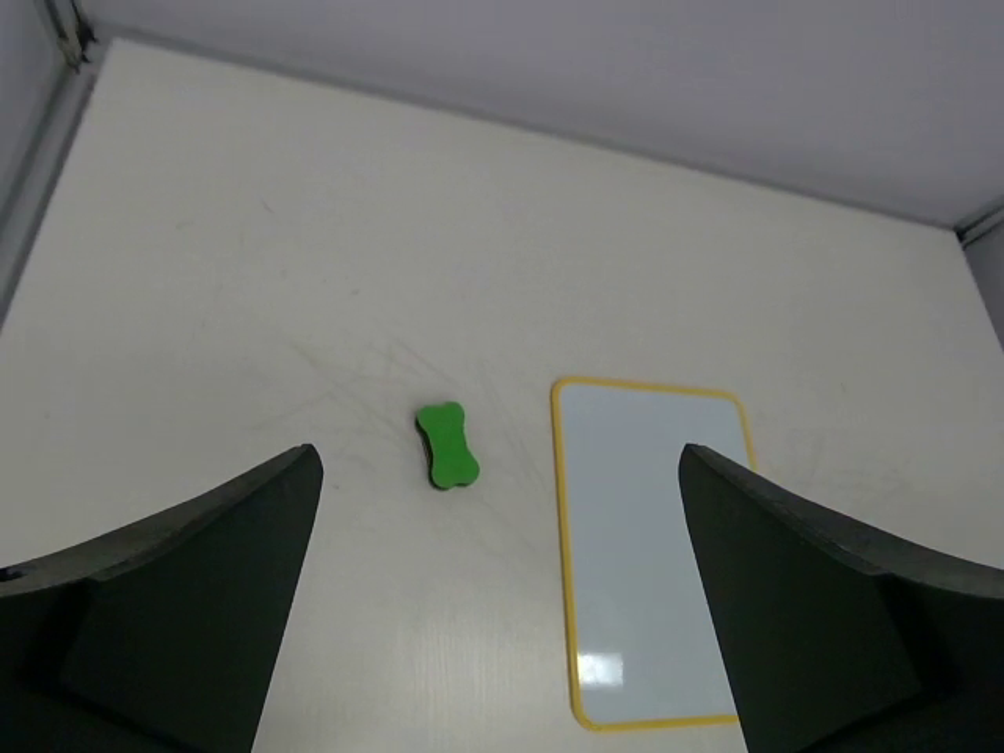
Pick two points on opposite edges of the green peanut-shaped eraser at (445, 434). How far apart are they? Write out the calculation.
True size ~ 7.1 cm
Edge pixels: (438, 405), (458, 485)
Size in pixels = sqrt((458 - 438)**2 + (485 - 405)**2) = 82 px
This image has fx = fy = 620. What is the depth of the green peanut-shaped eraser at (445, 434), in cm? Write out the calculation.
Depth = focal length * true size / size in pixels = 620 * 7.1 / 82 = 53.7 cm
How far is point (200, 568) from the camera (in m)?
0.092
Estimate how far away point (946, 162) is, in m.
0.788
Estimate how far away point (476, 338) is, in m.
0.584
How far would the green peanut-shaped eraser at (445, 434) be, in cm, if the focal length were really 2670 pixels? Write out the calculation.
Depth = focal length * true size / size in pixels = 2670 * 7.1 / 82 = 231.2 cm
